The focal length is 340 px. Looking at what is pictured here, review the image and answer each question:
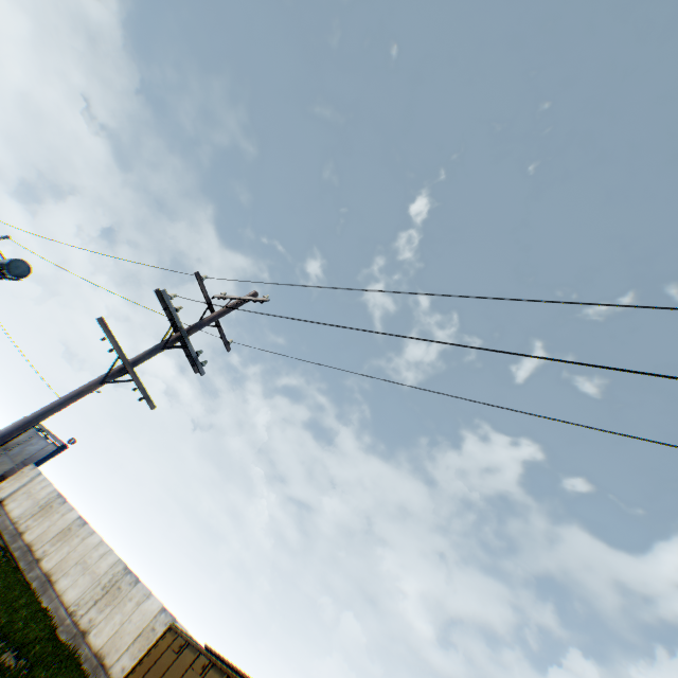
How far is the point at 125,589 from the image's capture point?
1828cm

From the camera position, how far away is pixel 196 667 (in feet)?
29.9

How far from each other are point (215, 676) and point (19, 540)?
76.7ft

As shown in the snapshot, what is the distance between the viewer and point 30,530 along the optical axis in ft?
76.1

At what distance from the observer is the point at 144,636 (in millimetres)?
16141

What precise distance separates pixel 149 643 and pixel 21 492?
1961cm

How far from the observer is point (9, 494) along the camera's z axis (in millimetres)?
26812

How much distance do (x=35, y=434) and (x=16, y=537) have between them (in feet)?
47.9

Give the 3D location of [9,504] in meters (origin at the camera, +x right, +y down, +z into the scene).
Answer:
(-25.08, 12.60, 25.77)

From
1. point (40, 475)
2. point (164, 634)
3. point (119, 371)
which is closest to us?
point (119, 371)

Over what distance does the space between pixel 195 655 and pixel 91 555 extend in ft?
52.7

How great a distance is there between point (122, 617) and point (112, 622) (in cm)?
45

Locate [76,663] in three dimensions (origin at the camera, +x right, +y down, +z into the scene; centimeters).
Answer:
(-1178, 1459, 1523)

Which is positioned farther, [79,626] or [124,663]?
[79,626]

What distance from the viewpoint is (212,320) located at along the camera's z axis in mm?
8805

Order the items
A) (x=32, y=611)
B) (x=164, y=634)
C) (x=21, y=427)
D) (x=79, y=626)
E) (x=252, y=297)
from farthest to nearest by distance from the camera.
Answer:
1. (x=79, y=626)
2. (x=32, y=611)
3. (x=164, y=634)
4. (x=252, y=297)
5. (x=21, y=427)

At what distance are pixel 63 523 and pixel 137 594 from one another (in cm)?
970

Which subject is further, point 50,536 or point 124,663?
point 50,536

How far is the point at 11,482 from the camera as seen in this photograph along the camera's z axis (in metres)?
28.0

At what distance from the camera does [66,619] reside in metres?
17.5

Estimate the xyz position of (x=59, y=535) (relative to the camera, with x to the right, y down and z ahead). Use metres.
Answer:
(-18.36, 12.93, 22.30)

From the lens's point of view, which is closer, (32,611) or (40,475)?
(32,611)

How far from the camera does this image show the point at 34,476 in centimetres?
2811
